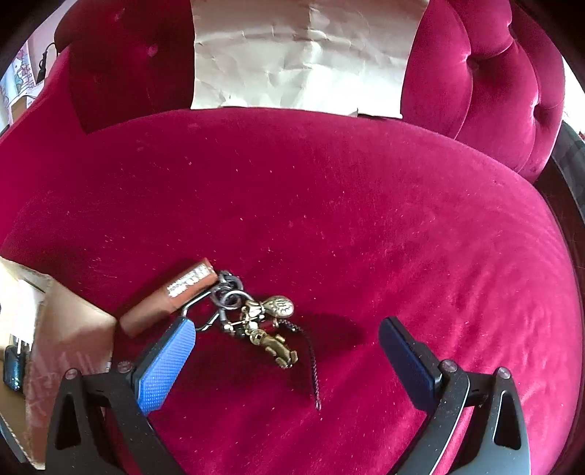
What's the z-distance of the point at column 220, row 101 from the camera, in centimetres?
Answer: Roughly 26.1 cm from the viewpoint.
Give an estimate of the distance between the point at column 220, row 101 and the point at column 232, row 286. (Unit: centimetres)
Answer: Best guess: 28.4 cm.
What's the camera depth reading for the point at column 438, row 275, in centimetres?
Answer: 12.7 cm, roughly.
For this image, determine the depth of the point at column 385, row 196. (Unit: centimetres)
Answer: 16.1 cm from the camera.
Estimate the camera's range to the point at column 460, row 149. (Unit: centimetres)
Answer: Roughly 21.8 cm.
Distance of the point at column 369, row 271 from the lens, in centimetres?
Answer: Around 13.0 cm.
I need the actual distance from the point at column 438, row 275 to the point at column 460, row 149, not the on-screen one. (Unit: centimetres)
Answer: roughly 22.6 cm
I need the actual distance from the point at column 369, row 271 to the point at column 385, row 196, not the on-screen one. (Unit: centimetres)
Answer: My estimate is 6.9 cm.
